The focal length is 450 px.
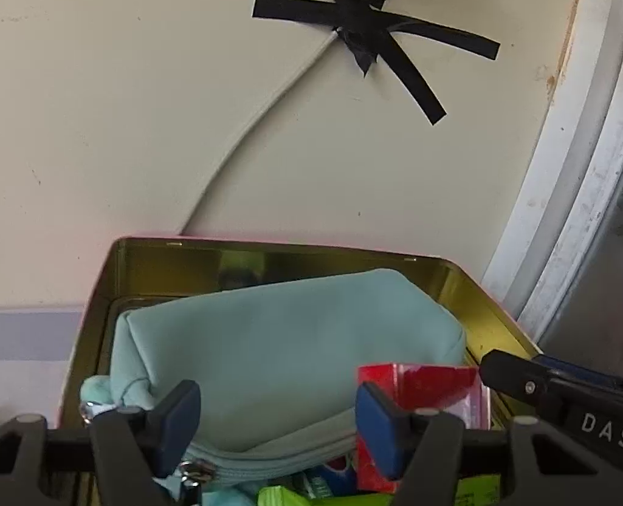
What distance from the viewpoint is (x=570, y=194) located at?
45.9 centimetres

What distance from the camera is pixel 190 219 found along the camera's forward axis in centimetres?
35.4

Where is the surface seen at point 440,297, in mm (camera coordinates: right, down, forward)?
(125, 42, 424)

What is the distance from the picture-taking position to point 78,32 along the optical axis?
249 millimetres

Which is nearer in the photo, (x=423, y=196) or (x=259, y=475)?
(x=259, y=475)

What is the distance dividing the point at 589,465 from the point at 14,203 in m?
0.360

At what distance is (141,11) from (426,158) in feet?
0.914

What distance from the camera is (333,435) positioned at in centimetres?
17.9

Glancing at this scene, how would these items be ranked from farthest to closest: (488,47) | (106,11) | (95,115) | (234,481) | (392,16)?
(488,47) → (392,16) → (95,115) → (106,11) → (234,481)

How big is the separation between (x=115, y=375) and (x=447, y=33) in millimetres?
365

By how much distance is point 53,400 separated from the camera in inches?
9.96

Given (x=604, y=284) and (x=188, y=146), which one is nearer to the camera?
(x=188, y=146)

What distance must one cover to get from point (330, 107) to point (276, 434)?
26.4 cm

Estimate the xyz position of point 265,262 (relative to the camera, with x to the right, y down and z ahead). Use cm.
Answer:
(-3.8, 0.8, 37.1)

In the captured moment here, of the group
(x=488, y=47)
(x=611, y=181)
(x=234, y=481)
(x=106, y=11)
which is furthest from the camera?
(x=611, y=181)

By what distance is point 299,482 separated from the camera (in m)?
0.165

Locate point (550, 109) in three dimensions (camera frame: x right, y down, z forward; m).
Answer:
(0.267, -0.163, 0.439)

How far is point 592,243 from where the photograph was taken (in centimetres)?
45.4

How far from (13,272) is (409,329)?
0.307 meters

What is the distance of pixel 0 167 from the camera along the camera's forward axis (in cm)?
27.0

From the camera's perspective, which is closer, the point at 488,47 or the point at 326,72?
the point at 326,72

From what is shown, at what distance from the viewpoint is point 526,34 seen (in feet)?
1.257

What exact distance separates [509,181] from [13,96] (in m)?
0.479
